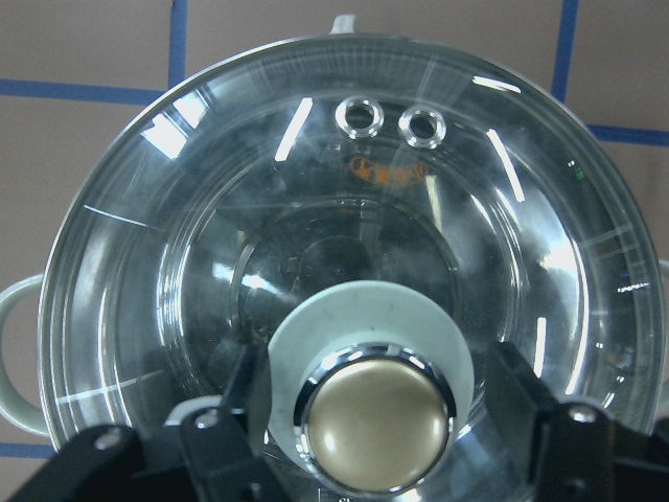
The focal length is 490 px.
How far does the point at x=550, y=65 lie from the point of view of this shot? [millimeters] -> 313 millimeters
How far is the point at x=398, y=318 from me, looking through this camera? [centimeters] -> 14.5 centimeters
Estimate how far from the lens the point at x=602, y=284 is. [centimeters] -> 19.0 centimeters
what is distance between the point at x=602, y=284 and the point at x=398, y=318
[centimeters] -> 9.6 centimeters
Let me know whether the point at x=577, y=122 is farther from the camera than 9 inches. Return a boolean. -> false
